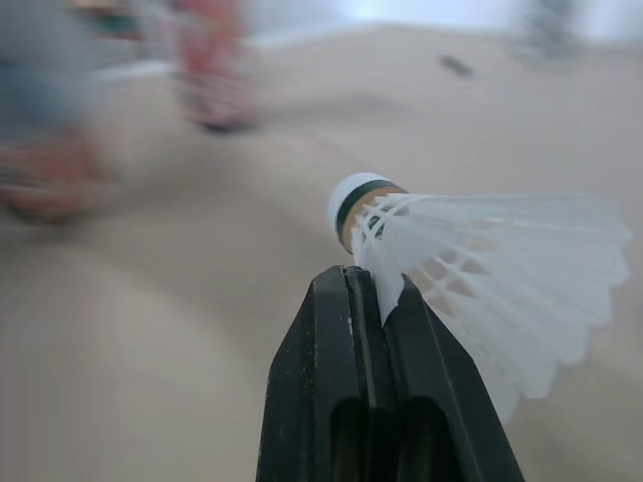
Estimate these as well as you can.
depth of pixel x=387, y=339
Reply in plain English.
The range from the camera to pixel x=387, y=339 is 2.6 in.
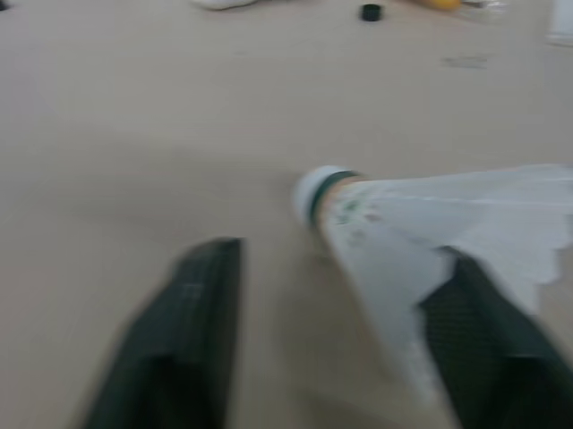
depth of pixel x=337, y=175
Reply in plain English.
The range from the camera to pixel x=337, y=175 is 5.4 in.
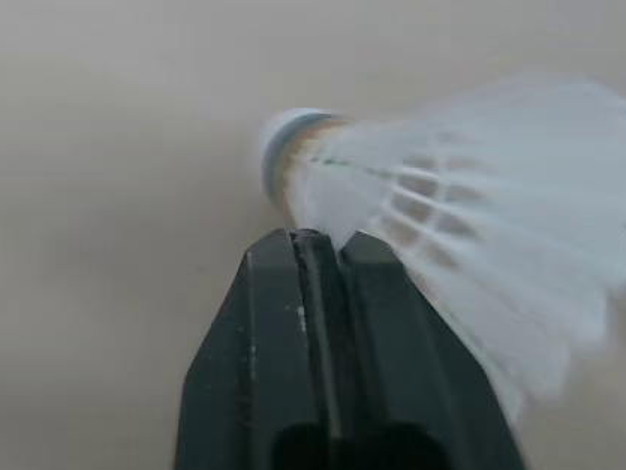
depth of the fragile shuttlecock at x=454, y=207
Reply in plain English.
The range from the camera to the fragile shuttlecock at x=454, y=207 is 4.9 in.
